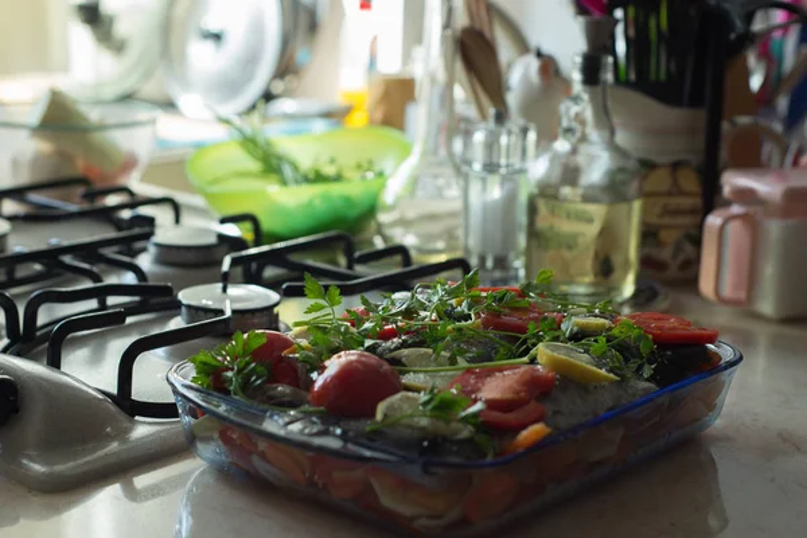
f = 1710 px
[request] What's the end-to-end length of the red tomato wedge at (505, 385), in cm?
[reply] About 6.1 centimetres.
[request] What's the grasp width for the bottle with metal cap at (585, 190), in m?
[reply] I'd estimate 0.091 metres.
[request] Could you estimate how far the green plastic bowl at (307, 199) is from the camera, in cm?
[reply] It's 160.0 centimetres away.
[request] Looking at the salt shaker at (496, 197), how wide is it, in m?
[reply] 0.056 metres wide.
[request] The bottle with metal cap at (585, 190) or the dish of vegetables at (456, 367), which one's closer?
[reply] The dish of vegetables.
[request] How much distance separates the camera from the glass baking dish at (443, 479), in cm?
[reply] The camera is 94.5 centimetres from the glass baking dish at (443, 479).
